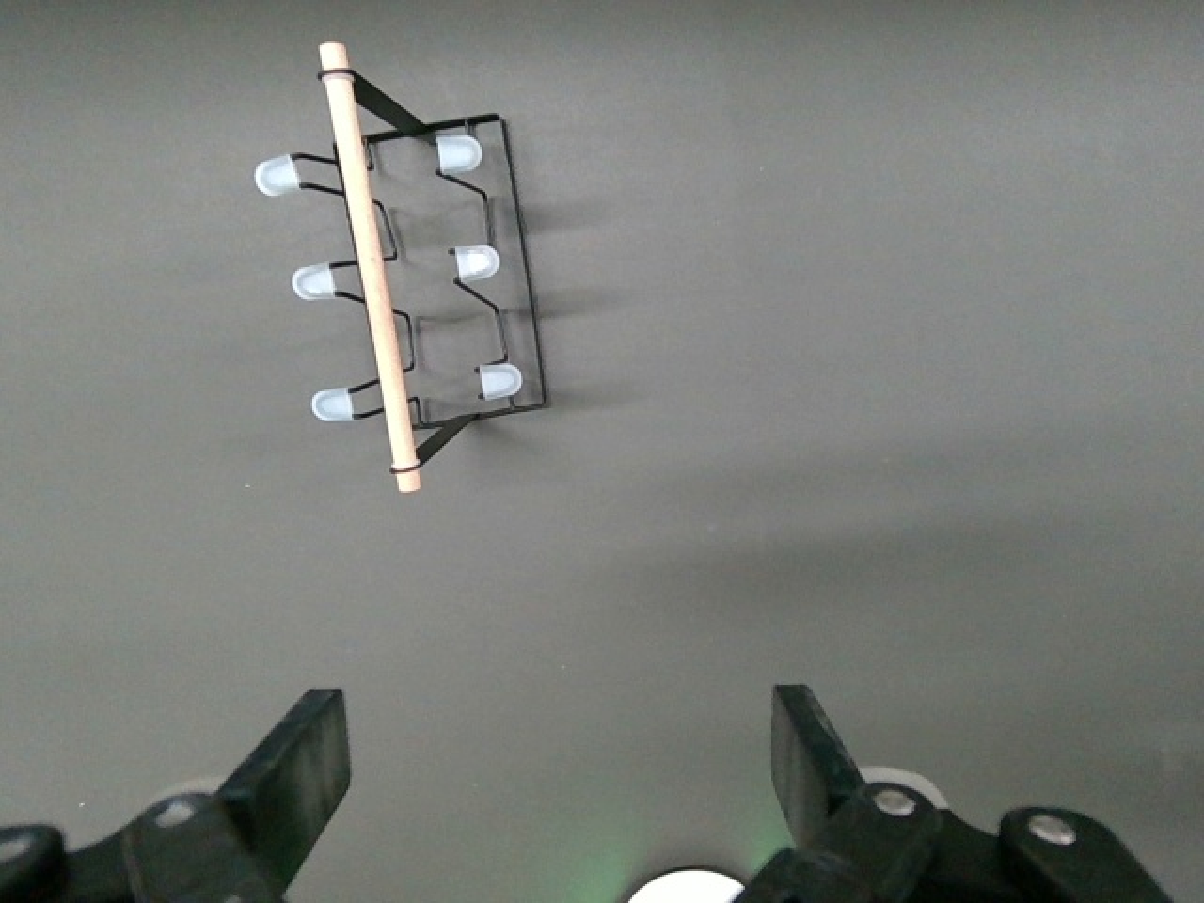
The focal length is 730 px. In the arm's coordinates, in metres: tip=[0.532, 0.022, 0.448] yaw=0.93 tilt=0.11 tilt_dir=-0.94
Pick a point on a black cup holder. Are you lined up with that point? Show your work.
Black cup holder: pixel (493, 264)
Spot straight below the gripper: (613, 427)
Gap right in the image ≈ -0.079 m
Gap up in the image ≈ 0.129 m
Image right, in the arm's axes = (cos(yaw), sin(yaw)) = (cos(0.93), sin(0.93)) = (0.598, 0.802)
Image up, in the arm's axes = (-sin(yaw), cos(yaw)) = (-0.802, 0.598)
Move = gap right · image right + gap up · image up = -0.079 · (0.598, 0.802) + 0.129 · (-0.802, 0.598) = (-0.151, 0.014) m
Goal = tip + move = (0.532, 0.022) + (-0.151, 0.014) = (0.381, 0.036) m
Length of the move = √((-0.151)² + 0.014²) = 0.152 m
Lined up (within 0.02 m)? 0.152 ≥ 0.02, so no
